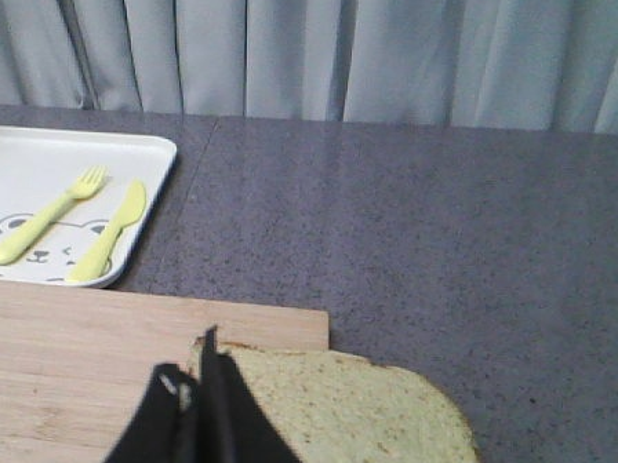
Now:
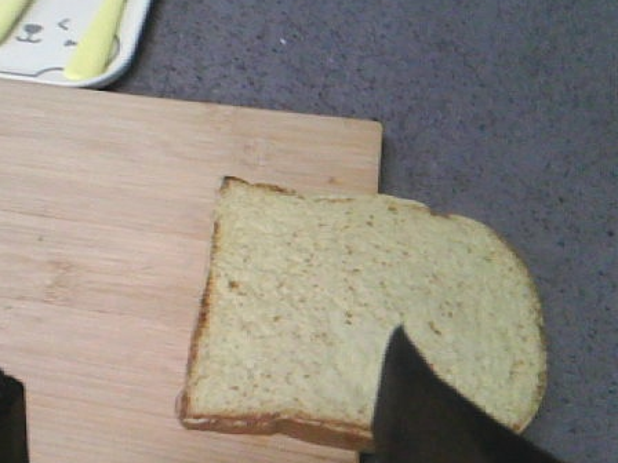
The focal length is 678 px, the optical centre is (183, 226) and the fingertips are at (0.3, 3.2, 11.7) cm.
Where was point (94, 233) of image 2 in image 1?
[83, 386]
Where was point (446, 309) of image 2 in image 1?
[391, 433]
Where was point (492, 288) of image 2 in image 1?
[428, 419]
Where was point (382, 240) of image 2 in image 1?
[332, 382]
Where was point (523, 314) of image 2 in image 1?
[458, 439]
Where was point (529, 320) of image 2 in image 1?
[464, 443]
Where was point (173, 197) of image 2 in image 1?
[153, 361]
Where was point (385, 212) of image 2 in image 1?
[333, 363]
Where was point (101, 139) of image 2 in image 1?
[93, 321]
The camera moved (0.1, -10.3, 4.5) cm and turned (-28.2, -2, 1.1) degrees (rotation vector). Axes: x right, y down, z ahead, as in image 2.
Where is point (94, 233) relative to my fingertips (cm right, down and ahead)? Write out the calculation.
Match in image 1: (83, 386)
Lens distortion: small
Without the rotation = (83, 386) rotated by (28.2, 2, -1.1) degrees = (107, 47)
Shift in y = 47 - 233 = -186 px
Pixels from centre = 47 - 226 = -179 px
Depth = (focal length · move down - pixels from centre · move ahead) / shift = (678 · (-10.3) - (-179) · 4.5) / (-186) = (-6983.4 - (-805.5)) / (-186) = -6177.9 / (-186) = 33.2 cm
Right of the camera = (x - centre x) · depth / focal length = (94 - 183) · 33.2 / 678 = -4.4 cm
Down from the camera = (y - centre y) · depth / focal length = (233 - 226) · 33.2 / 678 = 0.3 cm
From the fingertips = (right, down, depth) - fingertips = (-4.4, 0.3, 33.2) - (0.3, 3.2, 11.7) = (-4.7, -2.9, 21.5) cm
Between the fingers? no
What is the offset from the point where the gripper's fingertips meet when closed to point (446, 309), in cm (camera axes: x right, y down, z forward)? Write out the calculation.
Match in image 1: (391, 433)
Lens distortion: small
Without the rotation = (391, 433) rotated by (28.2, 2, -1.1) degrees = (413, 88)
Shift in y = 88 - 309 = -221 px
Pixels from centre = 88 - 226 = -138 px
Depth = (focal length · move down - pixels from centre · move ahead) / shift = (678 · (-10.3) - (-138) · 4.5) / (-221) = (-6983.4 - (-621)) / (-221) = -6362.4 / (-221) = 28.8 cm
Right of the camera = (x - centre x) · depth / focal length = (446 - 183) · 28.8 / 678 = 11.2 cm
Down from the camera = (y - centre y) · depth / focal length = (309 - 226) · 28.8 / 678 = 3.5 cm
From the fingertips = (right, down, depth) - fingertips = (11.2, 3.5, 28.8) - (0.3, 3.2, 11.7) = (10.9, 0.3, 17.1) cm
Between the fingers? no
